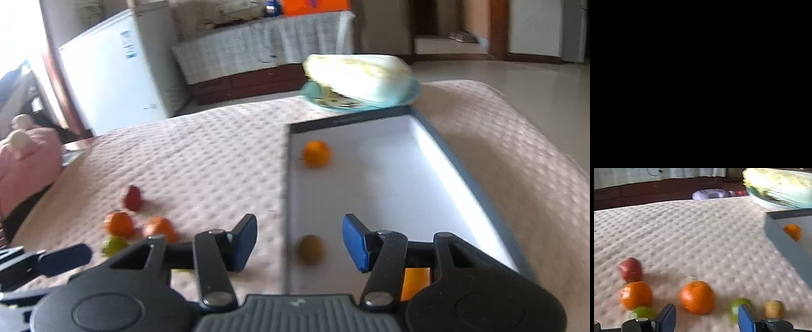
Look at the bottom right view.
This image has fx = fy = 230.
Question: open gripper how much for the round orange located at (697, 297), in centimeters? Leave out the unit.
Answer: 4.0

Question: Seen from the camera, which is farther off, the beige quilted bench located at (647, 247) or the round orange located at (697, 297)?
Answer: beige quilted bench

